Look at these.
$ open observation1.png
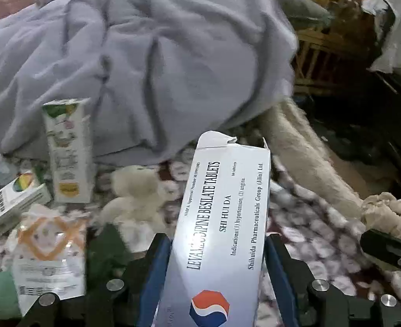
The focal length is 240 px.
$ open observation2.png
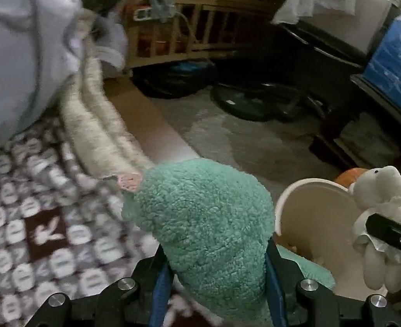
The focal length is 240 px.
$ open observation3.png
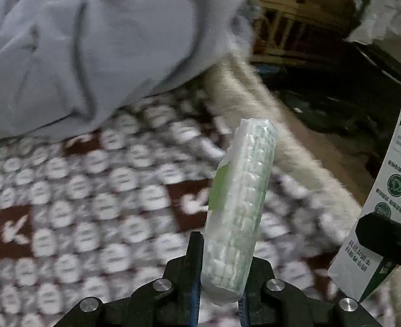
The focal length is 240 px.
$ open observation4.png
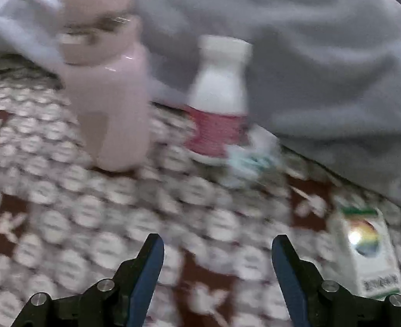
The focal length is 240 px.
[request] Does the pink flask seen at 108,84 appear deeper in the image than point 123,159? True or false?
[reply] false
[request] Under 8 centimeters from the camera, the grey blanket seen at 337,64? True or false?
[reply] false
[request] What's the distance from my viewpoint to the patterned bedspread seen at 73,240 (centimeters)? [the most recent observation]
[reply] From the lens, the patterned bedspread seen at 73,240 is about 16.5 centimeters away.
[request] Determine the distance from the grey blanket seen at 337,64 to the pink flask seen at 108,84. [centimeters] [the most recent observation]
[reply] The real-world distance between the grey blanket seen at 337,64 and the pink flask seen at 108,84 is approximately 17.9 centimeters.
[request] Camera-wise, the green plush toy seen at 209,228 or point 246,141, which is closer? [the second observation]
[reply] Comparing the green plush toy seen at 209,228 and point 246,141, the smaller distance from the camera belongs to the green plush toy seen at 209,228.
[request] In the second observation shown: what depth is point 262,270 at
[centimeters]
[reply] Point 262,270 appears at a camera distance of 8.8 centimeters.
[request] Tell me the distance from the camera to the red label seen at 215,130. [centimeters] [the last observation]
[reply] The distance from the camera to the red label seen at 215,130 is 20.5 centimeters.
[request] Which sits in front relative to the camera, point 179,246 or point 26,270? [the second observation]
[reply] Of point 179,246 and point 26,270, the shallower in depth is point 179,246.
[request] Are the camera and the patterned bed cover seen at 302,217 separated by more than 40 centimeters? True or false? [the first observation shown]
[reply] false
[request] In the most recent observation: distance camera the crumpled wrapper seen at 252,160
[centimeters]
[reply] Looking through the camera, the crumpled wrapper seen at 252,160 is about 19.8 centimeters away.
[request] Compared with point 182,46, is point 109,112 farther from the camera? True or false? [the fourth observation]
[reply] false
